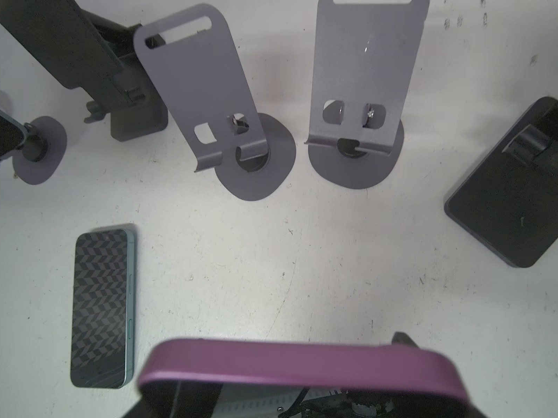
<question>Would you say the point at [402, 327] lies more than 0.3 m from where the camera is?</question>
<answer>No.</answer>
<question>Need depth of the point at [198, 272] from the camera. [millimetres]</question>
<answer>233 mm.</answer>
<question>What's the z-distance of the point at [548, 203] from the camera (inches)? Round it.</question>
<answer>6 in.</answer>
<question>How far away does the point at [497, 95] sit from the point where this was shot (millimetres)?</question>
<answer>191 mm.</answer>
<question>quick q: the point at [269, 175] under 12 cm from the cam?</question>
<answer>No.</answer>
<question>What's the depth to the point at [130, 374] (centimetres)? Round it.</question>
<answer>23 cm.</answer>
